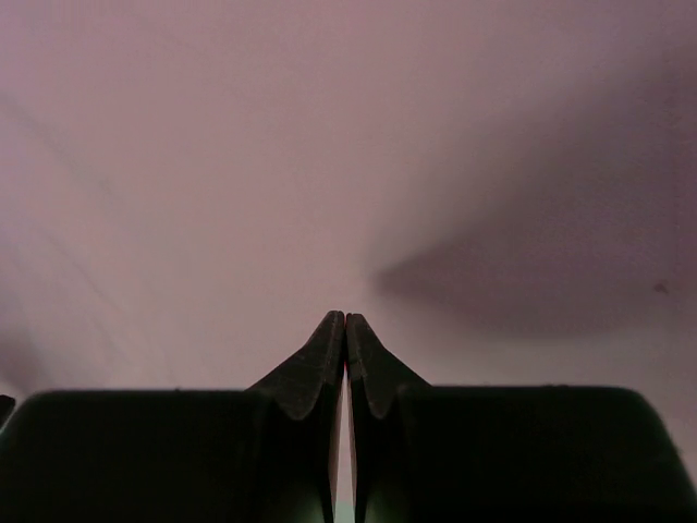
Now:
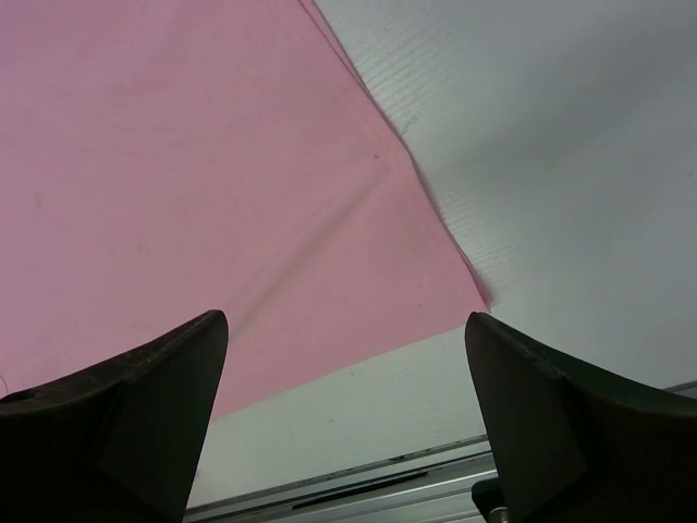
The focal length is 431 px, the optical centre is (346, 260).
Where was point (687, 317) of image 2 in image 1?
out of view
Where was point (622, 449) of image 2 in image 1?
on the gripper
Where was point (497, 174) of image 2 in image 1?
out of view
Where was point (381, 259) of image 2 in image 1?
out of view
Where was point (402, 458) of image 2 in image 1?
out of view
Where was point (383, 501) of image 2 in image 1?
out of view
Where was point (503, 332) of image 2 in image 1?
on the gripper
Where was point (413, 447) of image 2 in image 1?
out of view
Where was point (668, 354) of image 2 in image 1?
out of view
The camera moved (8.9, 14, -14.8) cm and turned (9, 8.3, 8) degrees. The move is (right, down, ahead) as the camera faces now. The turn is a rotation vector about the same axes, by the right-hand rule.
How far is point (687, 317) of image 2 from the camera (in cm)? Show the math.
Match in image 1: out of view, so can't triangulate
Depth by eye: about 27.9 cm
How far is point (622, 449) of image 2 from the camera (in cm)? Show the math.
Match in image 1: it moves with the camera, so can't triangulate
Depth by eye: about 6.2 cm
